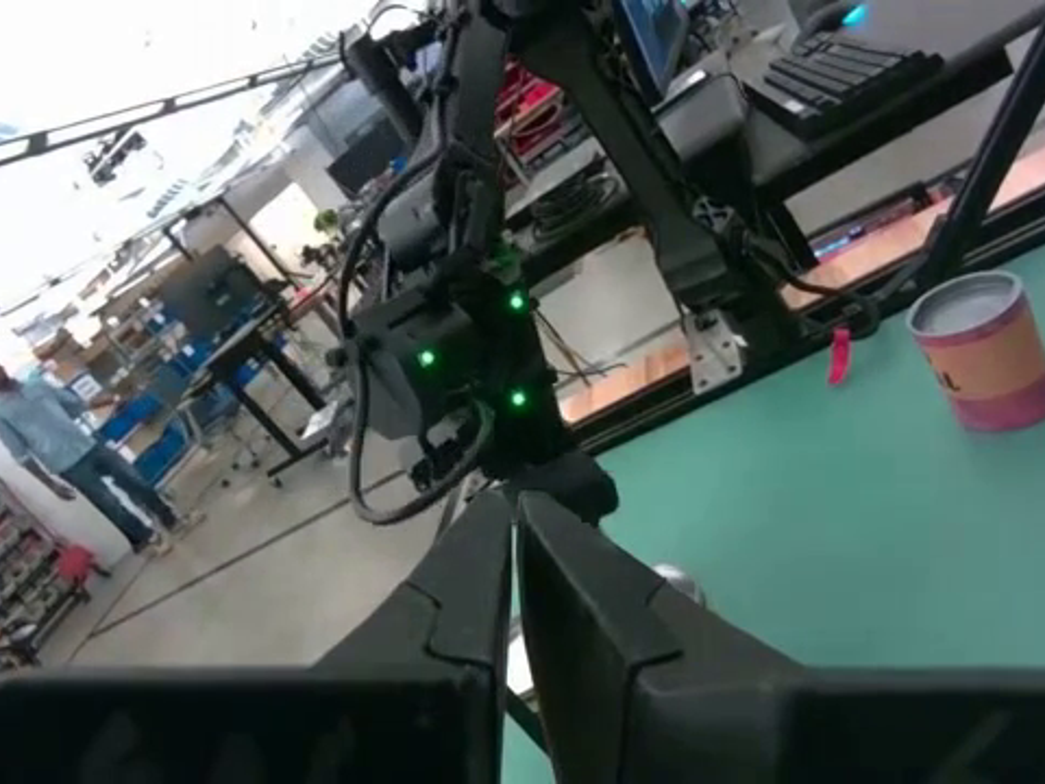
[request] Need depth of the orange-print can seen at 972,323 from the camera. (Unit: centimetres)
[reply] It's about 43.9cm away.
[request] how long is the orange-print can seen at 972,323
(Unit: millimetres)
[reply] About 104mm.
